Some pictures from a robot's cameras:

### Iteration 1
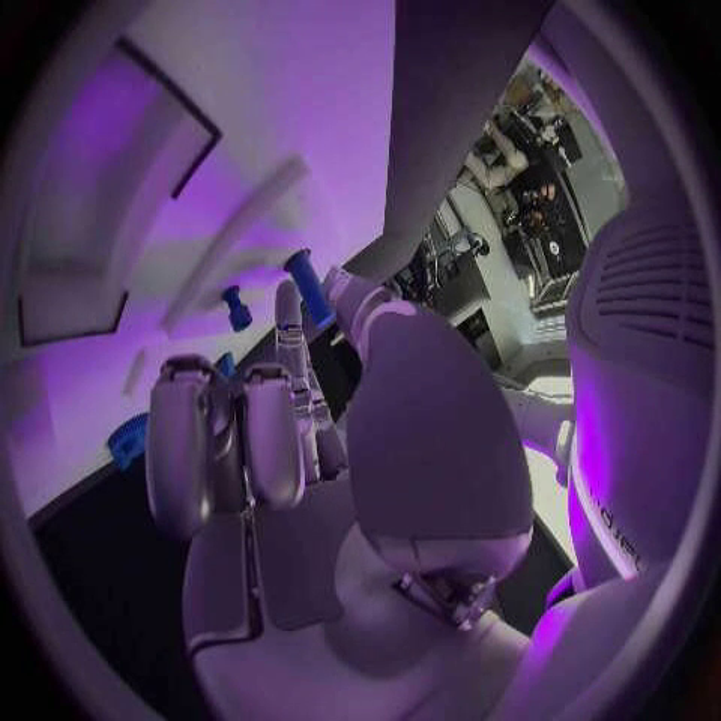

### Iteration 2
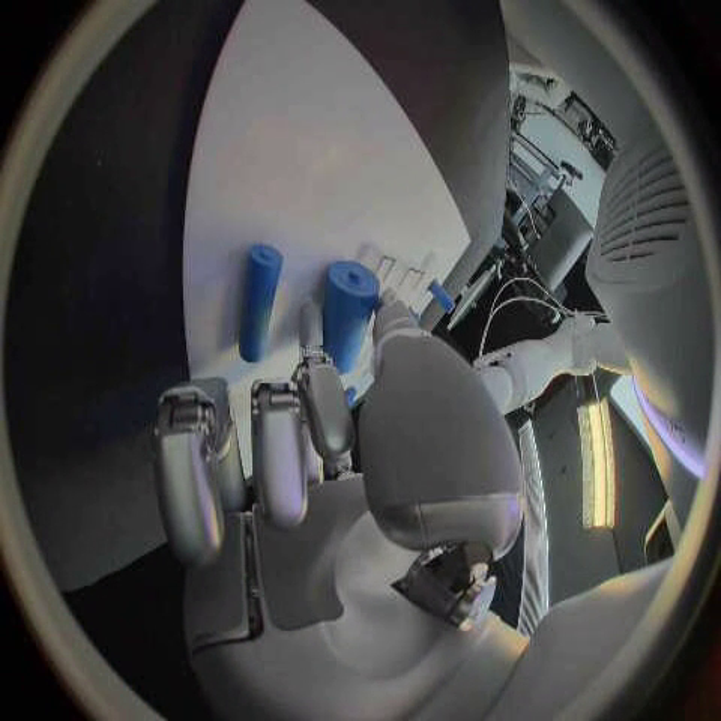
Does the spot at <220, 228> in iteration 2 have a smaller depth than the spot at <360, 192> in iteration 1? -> yep
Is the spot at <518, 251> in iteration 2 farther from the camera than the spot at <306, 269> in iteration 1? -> yep
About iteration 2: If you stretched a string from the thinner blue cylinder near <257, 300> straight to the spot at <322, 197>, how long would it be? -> about 0.047 meters
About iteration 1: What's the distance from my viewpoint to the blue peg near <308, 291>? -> about 0.127 meters
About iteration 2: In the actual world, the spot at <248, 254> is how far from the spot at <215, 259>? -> about 0.014 meters
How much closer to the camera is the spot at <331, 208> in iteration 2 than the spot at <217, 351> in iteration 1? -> 0.068 meters
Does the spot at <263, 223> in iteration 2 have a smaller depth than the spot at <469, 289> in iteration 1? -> yep
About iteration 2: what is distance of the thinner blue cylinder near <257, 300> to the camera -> about 0.078 meters
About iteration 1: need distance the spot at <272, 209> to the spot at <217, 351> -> about 0.125 meters
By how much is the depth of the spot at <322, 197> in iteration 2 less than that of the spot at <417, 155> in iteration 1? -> 0.033 meters
